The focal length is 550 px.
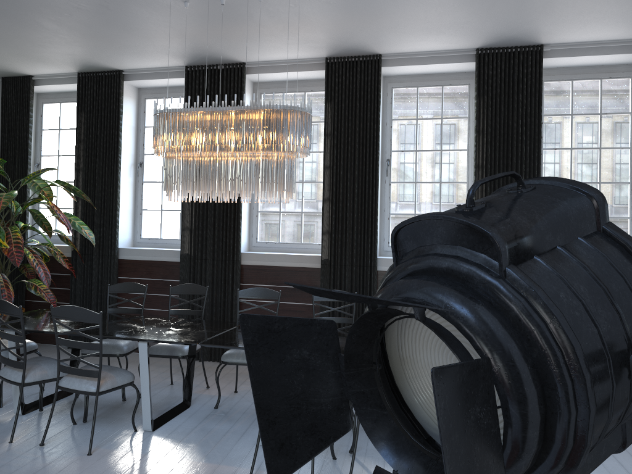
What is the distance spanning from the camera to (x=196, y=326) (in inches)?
171

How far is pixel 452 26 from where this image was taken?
4.82 meters

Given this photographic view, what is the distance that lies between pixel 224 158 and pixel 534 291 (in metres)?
3.62

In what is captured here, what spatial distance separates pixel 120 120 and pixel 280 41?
2.32 meters

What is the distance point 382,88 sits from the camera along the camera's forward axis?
19.8 ft

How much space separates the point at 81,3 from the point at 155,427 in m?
3.43

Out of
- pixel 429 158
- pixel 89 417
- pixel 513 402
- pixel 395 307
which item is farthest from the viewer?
pixel 429 158

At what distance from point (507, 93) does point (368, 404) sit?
16.9 feet

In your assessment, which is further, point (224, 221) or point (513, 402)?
point (224, 221)

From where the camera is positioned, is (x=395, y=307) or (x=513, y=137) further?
(x=513, y=137)

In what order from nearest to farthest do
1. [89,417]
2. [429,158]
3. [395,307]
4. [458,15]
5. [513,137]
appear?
1. [395,307]
2. [89,417]
3. [458,15]
4. [513,137]
5. [429,158]

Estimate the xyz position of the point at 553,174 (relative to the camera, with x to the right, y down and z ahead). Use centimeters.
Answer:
(242, -41, 557)

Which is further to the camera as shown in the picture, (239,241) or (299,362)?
(239,241)

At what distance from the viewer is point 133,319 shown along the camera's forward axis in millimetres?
4602

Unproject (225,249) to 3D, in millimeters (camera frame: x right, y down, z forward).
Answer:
(-1000, 383, 6051)

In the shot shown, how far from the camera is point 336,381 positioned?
2.17 feet

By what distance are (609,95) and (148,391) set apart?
16.6ft

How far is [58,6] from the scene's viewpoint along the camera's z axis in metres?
4.59

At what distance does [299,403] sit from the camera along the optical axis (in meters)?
0.65

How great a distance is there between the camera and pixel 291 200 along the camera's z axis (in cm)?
630

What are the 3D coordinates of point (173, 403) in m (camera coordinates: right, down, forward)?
(-1.20, 1.58, 4.60)

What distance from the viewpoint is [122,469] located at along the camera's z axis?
10.9ft

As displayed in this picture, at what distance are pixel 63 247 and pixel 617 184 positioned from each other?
6.24m
